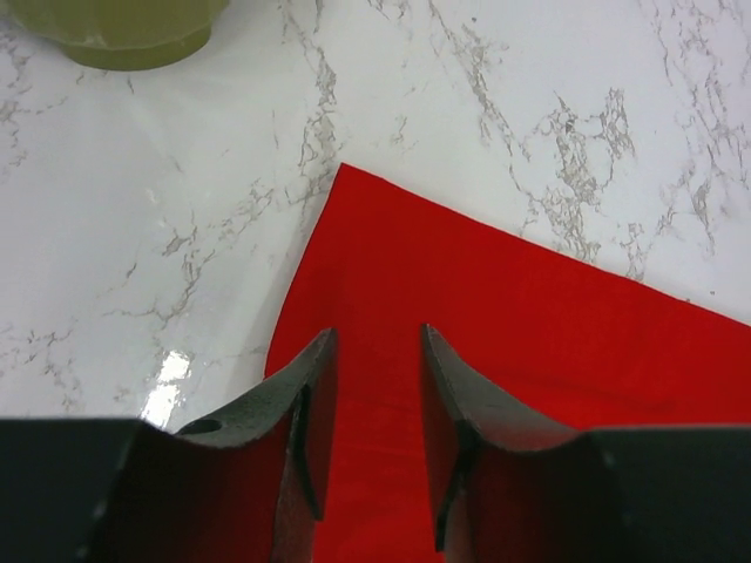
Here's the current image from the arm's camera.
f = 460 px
Gripper needs to go left or right to reach the red cloth @ x=599, y=351? Tell me briefly.

I'd say right.

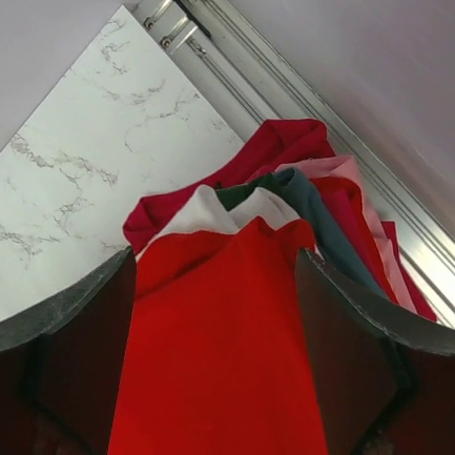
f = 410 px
Gripper needs to go left or right to reach the red cloth @ x=281, y=142? Tell me briefly.

I'd say right.

